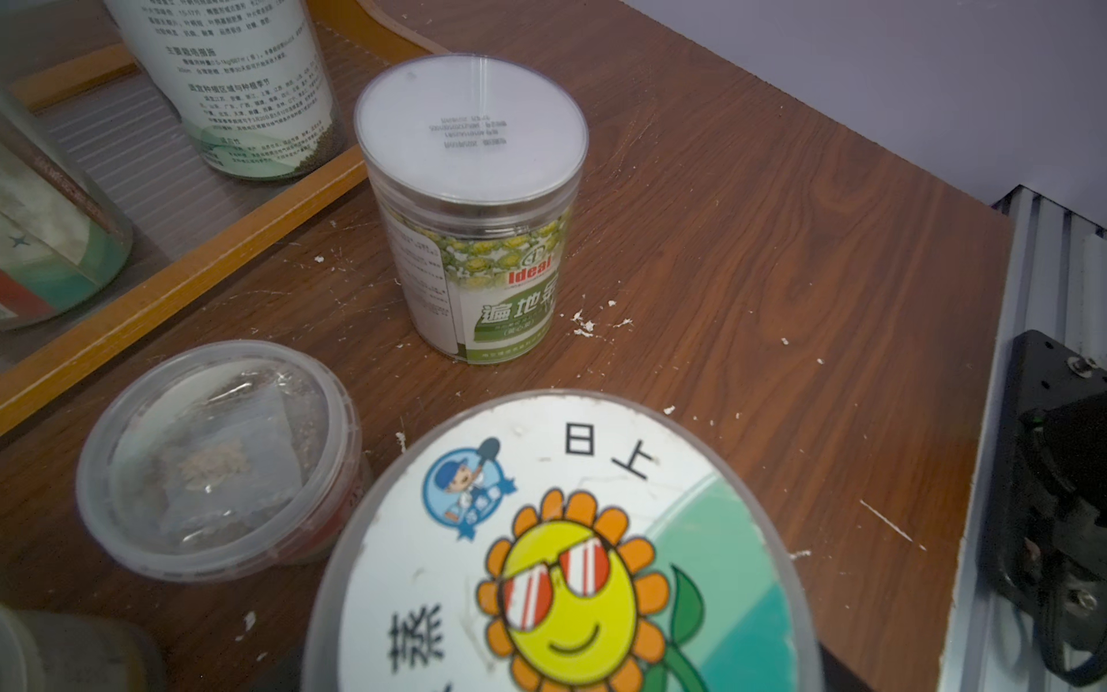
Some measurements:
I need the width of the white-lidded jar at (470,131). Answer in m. 0.077 meters or so.
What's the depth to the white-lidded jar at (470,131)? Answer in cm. About 14.2 centimeters.
